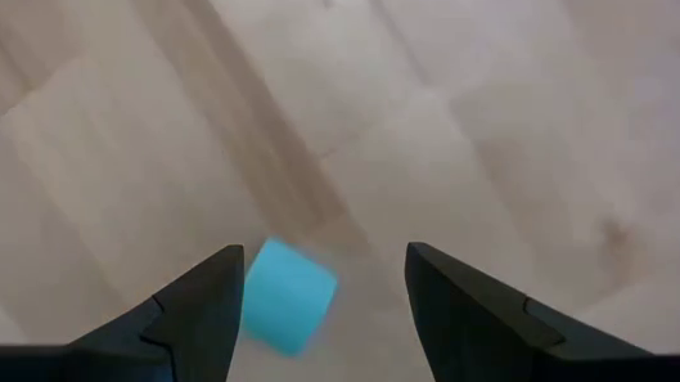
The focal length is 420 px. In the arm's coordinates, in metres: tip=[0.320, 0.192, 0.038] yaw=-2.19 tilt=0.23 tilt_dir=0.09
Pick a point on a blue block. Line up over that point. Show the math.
Blue block: at (289, 284)
Where the gripper would land: (333, 218)
Offset right in the image: about -0.014 m
Offset up in the image: about -0.020 m
Image right, in the arm's axes = (cos(yaw), sin(yaw)) = (cos(-2.19), sin(-2.19)) = (-0.580, -0.814)
Image up, in the arm's axes = (-sin(yaw), cos(yaw)) = (0.814, -0.580)
Move = offset right * image right + offset up * image up = -0.014 * (-0.580, -0.814) + (-0.020) * (0.814, -0.580) = (-0.008, 0.023) m
Goal = tip + move = (0.320, 0.192) + (-0.008, 0.023) = (0.312, 0.215) m
Length of the move = sqrt((-0.008)^2 + 0.023^2) = 0.024 m
Lined up before the move (within 0.02 m)? 0.024 >= 0.02, so no
